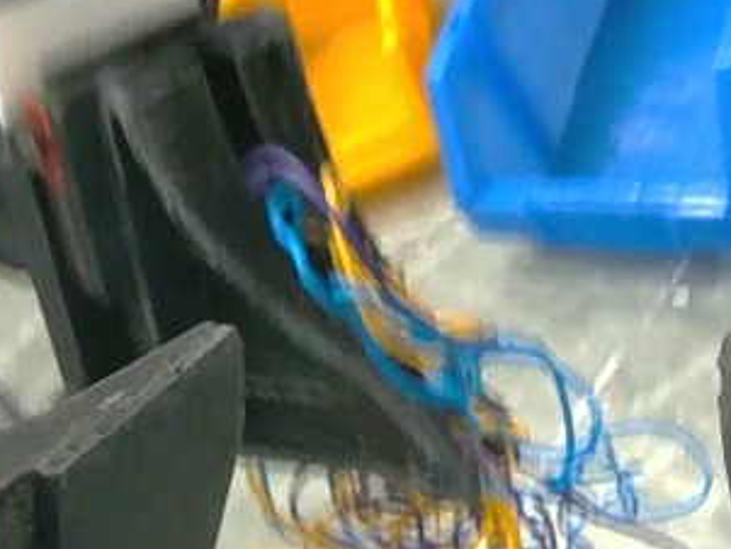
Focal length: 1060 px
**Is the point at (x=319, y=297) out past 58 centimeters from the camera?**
No

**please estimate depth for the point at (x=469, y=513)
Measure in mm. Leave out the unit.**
255

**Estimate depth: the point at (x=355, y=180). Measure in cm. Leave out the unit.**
60.3

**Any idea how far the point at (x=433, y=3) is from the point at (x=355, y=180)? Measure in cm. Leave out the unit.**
15.7

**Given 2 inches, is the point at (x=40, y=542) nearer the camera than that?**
No

